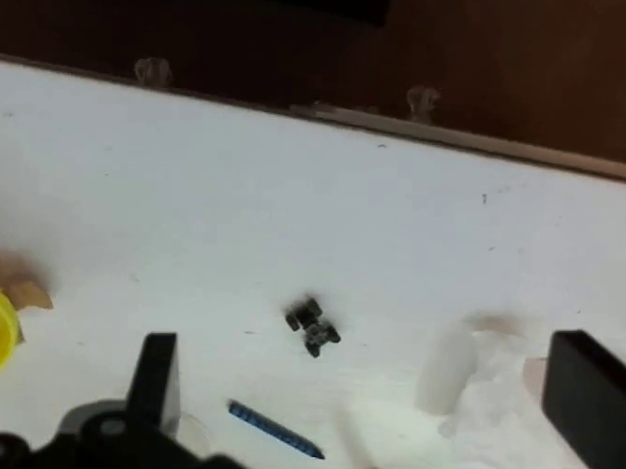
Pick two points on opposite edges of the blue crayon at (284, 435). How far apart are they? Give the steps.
Physical size ≈ 8.6 cm
Opposite edges: (227, 404), (325, 457)
Size in the image = √((325 − 227)² + (457 − 404)²) = 111 px
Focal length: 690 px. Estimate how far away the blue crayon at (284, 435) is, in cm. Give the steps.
Distance from the camera = focal length × physical size ÷ size in the image = 690 × 8.6 ÷ 111 = 53.5 cm
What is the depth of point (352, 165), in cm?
46.6
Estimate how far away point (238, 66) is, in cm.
127.6
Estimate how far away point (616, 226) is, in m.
0.491
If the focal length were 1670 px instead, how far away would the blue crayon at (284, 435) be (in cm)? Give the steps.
Distance from the camera = focal length × physical size ÷ size in the image = 1670 × 8.6 ÷ 111 = 129.4 cm
